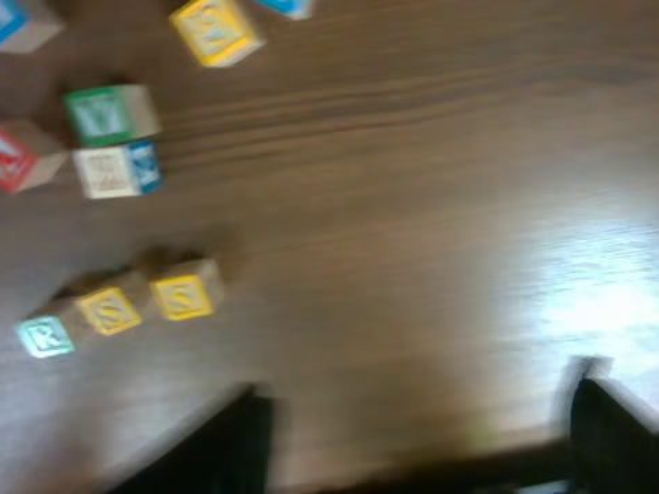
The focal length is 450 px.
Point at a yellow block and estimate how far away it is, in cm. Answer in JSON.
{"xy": [181, 295], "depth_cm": 29.9}
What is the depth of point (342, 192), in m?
0.314
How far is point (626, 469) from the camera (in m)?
0.062
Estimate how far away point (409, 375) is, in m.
0.370
